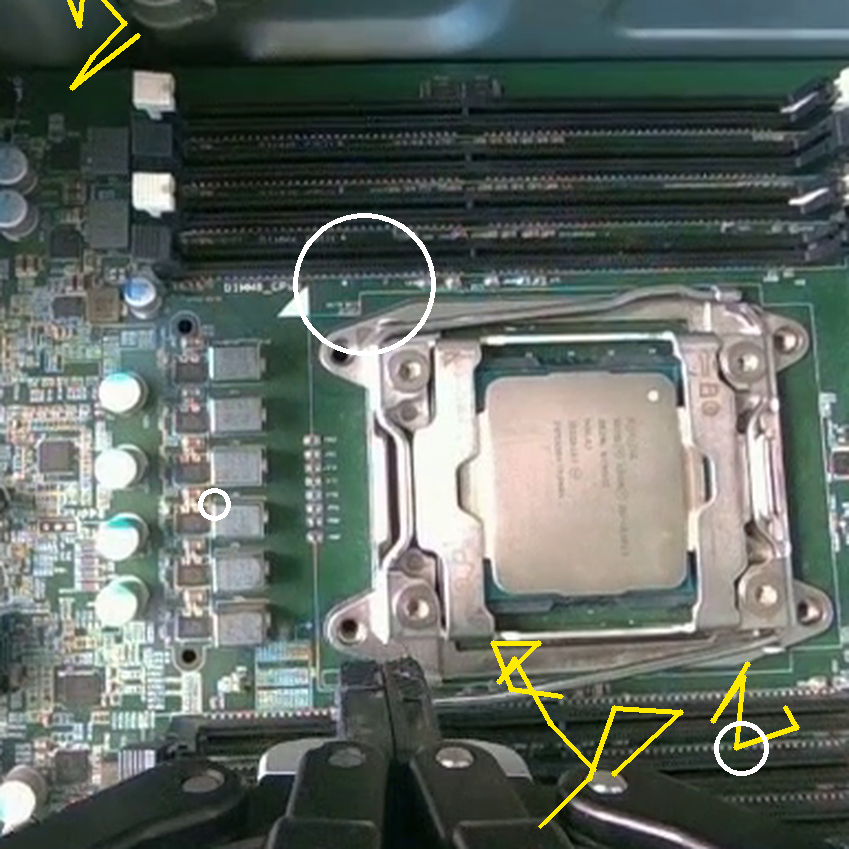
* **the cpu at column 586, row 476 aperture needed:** 4.4 cm
